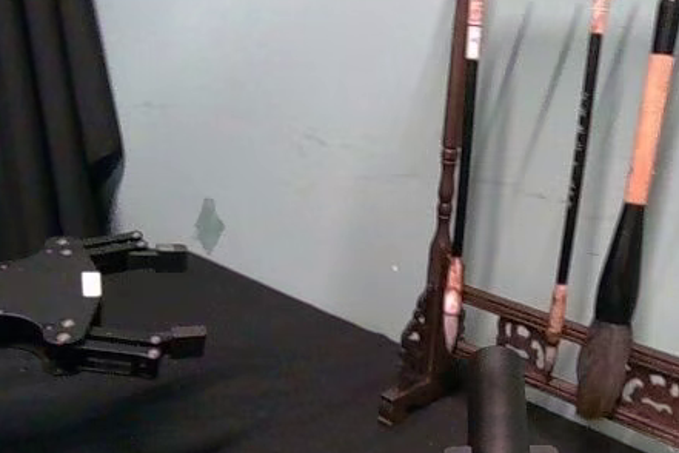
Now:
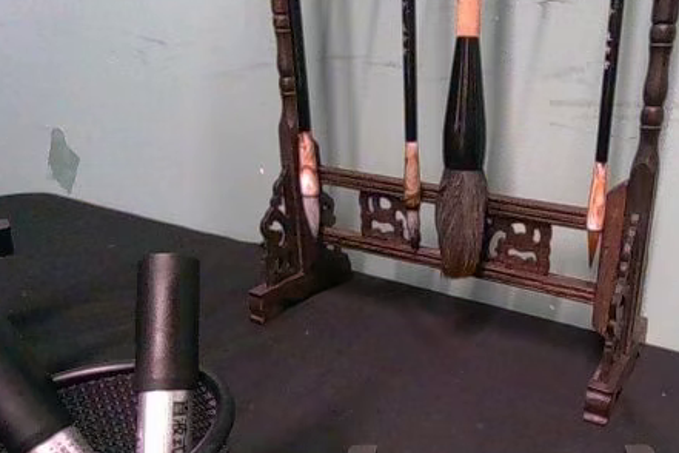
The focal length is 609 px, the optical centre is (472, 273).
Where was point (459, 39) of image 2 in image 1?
[626, 204]
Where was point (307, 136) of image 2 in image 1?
[458, 261]
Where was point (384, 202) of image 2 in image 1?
[522, 330]
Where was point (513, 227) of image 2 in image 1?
[651, 378]
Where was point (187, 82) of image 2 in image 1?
[338, 179]
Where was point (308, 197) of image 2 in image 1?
[449, 315]
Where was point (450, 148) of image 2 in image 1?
[604, 302]
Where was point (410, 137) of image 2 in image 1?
[561, 280]
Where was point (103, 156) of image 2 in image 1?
[248, 229]
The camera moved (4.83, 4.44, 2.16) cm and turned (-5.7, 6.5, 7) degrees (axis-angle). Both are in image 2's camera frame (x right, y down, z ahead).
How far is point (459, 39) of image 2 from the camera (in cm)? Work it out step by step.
Same point in image 1: (626, 204)
Lens distortion: small
With the camera's turn undone = (626, 204) rotated by (5.7, -6.5, -7) degrees = (543, 130)
Disparity in y = 130 - 39 = 91 px
Pixels from centre = 130 - 273 = -143 px
Depth = (focal length × move down - pixels from centre × move ahead) / disparity = (609 × 4.44 - (-143) × 2.16) / 91 = (2703.96 - (-308.88)) / 91 = 3012.84 / 91 = 33.1 cm
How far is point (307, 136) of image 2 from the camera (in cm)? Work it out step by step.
Same point in image 1: (458, 261)
Lens distortion: small
With the camera's turn undone = (458, 261) rotated by (5.7, -6.5, -7) degrees = (383, 206)
Disparity in x = 383 - 307 = 76 px
Pixels from centre = 383 - 472 = -89 px
Depth = (focal length × move right - pixels from centre × move ahead) / disparity = (609 × 4.83 - (-89) × 2.16) / 76 = (2941.47 - (-192.24)) / 76 = 3133.71 / 76 = 41.2 cm
